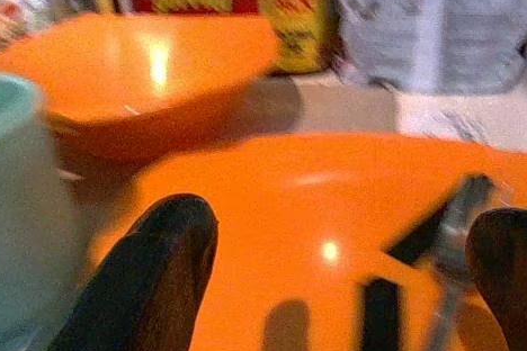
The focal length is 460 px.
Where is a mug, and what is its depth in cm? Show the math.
Location: (15, 231)
Opposite edges: (16, 78), (16, 333)
Size in pixels = 333 − 78 = 255 px
Actual size ≈ 9.6 cm
Distance = focal length × actual size / size in pixels = 460 × 9.6 / 255 = 17.3 cm
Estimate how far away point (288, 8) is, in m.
0.355
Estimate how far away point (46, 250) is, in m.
0.174
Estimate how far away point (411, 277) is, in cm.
17.9
